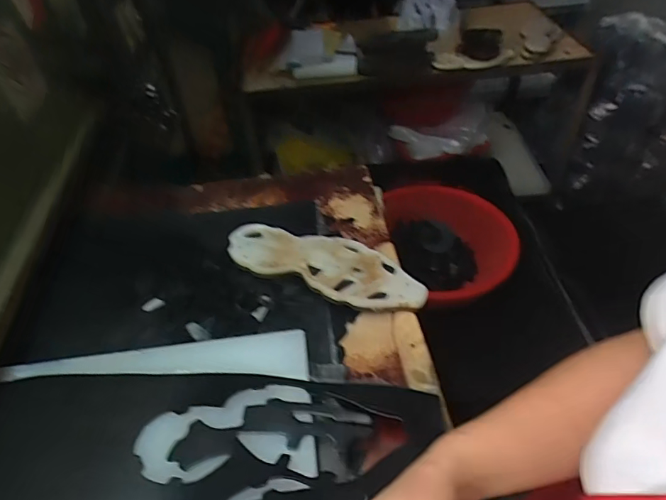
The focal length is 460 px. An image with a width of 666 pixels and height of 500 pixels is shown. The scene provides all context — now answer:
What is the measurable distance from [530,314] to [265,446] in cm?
85.1

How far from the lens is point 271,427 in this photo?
1.544ft

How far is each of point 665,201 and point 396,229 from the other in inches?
45.27

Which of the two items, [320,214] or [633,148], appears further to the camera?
[633,148]

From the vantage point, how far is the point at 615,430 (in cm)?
26.5

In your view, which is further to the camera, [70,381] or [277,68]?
[277,68]

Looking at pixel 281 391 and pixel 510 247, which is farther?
pixel 510 247

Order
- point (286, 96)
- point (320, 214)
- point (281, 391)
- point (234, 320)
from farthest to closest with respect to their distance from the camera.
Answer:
point (286, 96) > point (320, 214) > point (234, 320) > point (281, 391)

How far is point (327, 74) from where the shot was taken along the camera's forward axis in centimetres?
151.4

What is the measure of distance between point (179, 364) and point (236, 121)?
1183mm

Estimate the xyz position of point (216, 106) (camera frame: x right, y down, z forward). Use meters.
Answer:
(-0.372, -0.457, 1.486)

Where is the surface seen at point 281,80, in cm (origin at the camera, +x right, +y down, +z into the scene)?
(-16.0, -52.6, 145.6)

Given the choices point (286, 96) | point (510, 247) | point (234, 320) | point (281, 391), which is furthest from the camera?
point (286, 96)

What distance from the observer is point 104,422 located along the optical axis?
1.598ft

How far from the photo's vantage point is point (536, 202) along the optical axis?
5.606ft

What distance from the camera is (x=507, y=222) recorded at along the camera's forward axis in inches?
44.68

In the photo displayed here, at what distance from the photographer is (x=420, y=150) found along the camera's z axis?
6.084 feet

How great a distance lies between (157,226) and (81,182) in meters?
0.135

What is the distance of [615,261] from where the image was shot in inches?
69.77

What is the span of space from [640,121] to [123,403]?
1.779m

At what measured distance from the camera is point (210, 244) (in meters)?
0.700

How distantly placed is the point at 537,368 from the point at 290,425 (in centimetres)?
88.4

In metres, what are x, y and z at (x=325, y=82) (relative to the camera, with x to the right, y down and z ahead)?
(-0.024, -0.530, 1.489)
